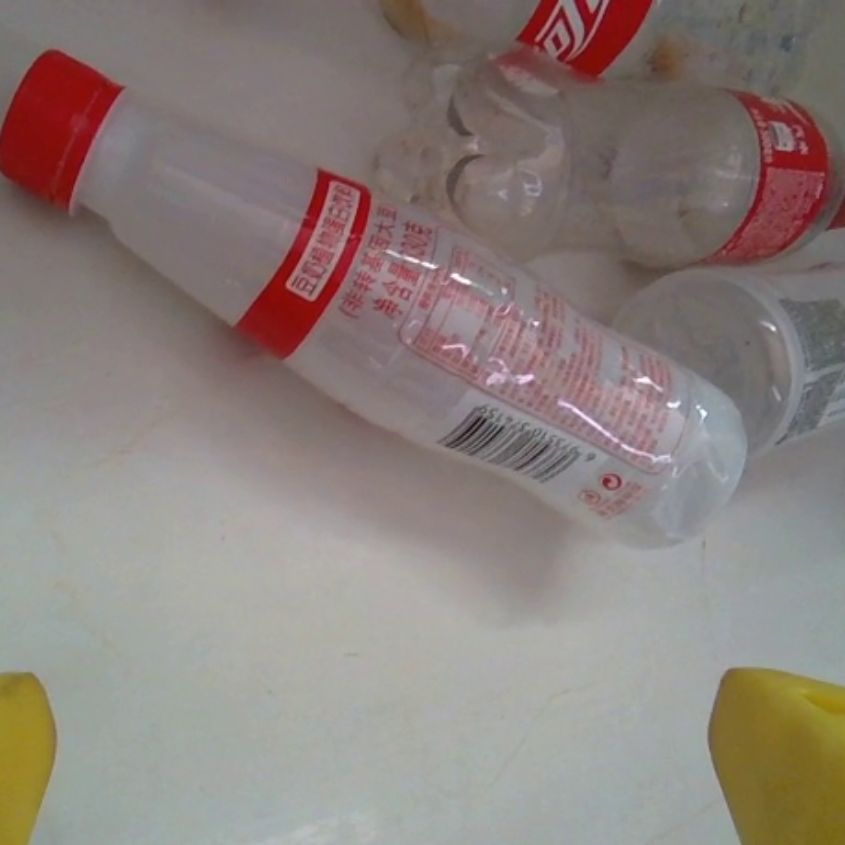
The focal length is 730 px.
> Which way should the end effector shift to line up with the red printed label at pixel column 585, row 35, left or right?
right
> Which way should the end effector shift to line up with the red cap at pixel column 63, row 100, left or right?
left
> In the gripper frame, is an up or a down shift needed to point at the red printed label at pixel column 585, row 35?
up
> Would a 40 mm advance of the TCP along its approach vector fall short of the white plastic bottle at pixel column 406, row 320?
yep
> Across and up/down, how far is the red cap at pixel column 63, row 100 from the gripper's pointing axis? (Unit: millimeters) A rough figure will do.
65 mm to the left, 71 mm up
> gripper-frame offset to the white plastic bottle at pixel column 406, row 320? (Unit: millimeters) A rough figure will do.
7 mm to the right, 25 mm up, 91 mm forward
